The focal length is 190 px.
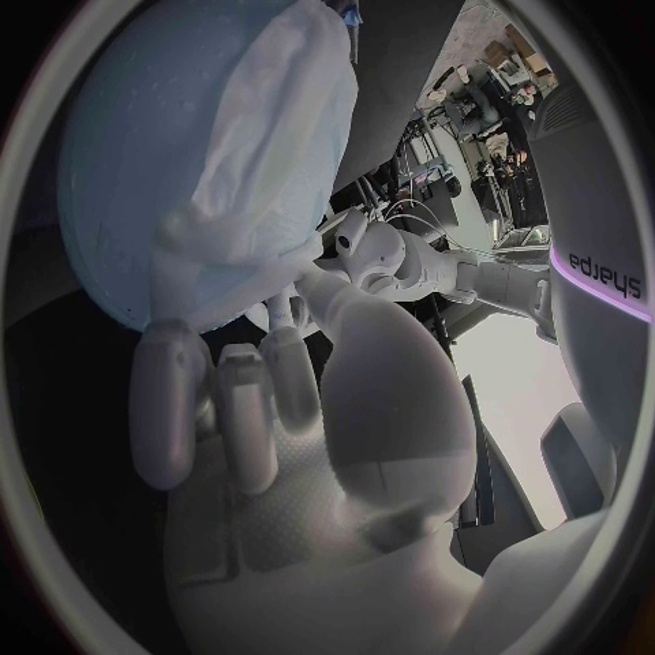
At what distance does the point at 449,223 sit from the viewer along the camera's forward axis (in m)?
1.222

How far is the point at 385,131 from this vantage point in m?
0.342

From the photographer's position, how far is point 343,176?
0.481m

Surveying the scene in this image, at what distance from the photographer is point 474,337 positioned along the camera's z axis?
2123 mm

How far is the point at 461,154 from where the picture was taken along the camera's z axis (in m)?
1.944

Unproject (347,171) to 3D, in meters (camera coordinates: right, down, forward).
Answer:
(0.074, -0.363, 0.459)

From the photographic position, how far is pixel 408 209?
1.222 meters

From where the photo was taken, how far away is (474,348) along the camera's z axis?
202.4 cm

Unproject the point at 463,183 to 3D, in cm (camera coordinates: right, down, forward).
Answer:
(225.9, -184.0, 208.1)

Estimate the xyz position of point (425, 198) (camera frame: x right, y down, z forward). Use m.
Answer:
(0.827, -0.826, 1.203)

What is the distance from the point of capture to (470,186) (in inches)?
81.39

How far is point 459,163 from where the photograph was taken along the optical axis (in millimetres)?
2004
